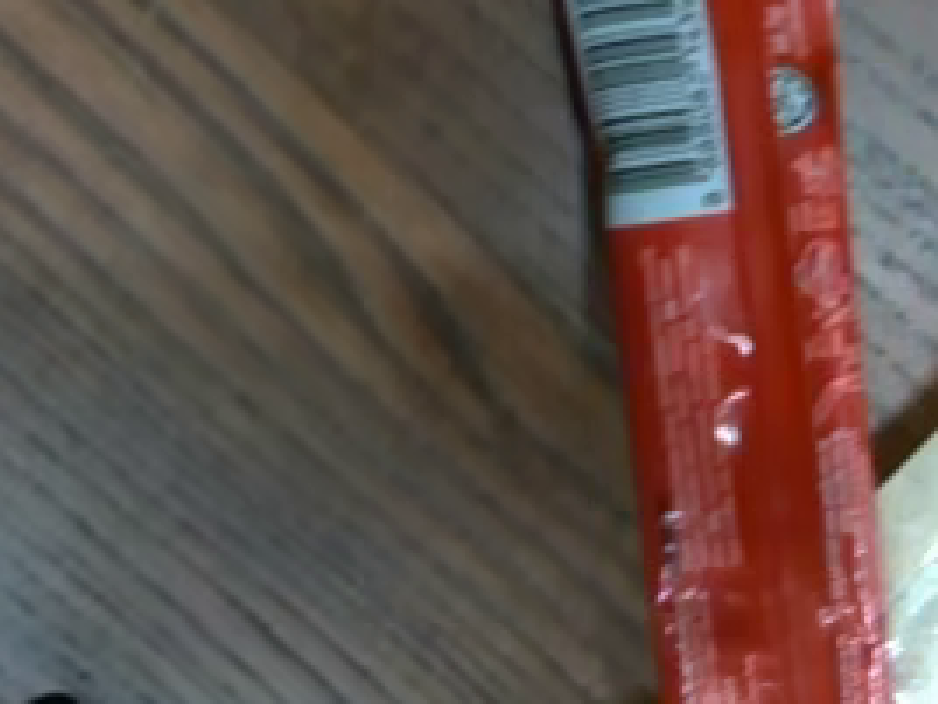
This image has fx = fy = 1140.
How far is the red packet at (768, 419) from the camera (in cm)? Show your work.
True size ≈ 2.8 cm
Opposite edges: (632, 429), (866, 412)
Size in pixels = √((866 - 632)² + (429 - 412)²) = 235 px
Distance = focal length × true size / size in pixels = 1140 × 2.8 / 235 = 13.6 cm
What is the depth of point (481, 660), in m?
0.15
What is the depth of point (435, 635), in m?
0.15
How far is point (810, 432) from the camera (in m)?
0.13
